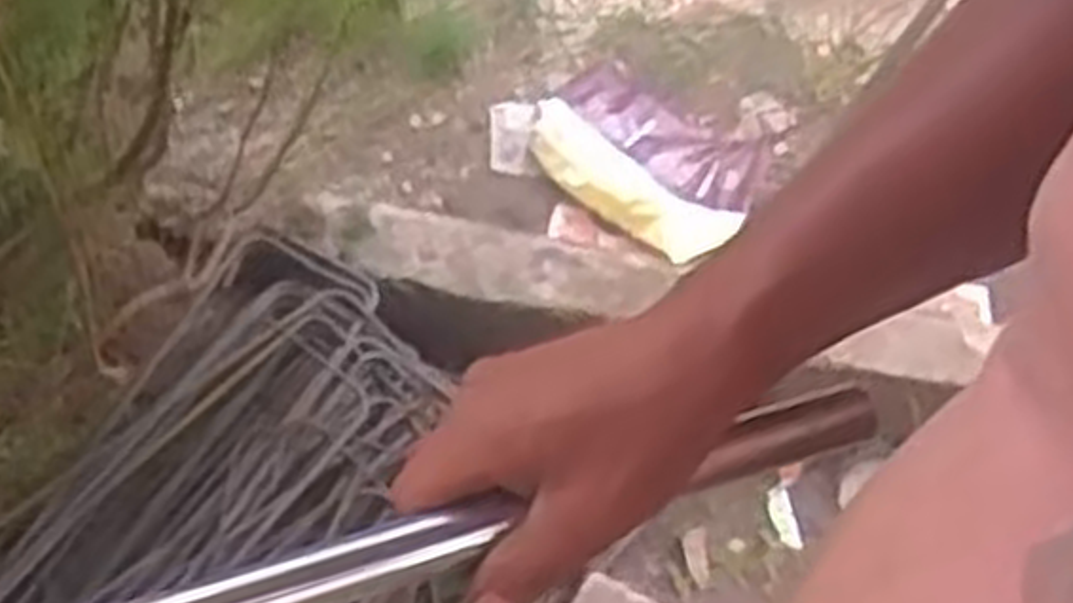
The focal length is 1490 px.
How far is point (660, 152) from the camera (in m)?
1.664
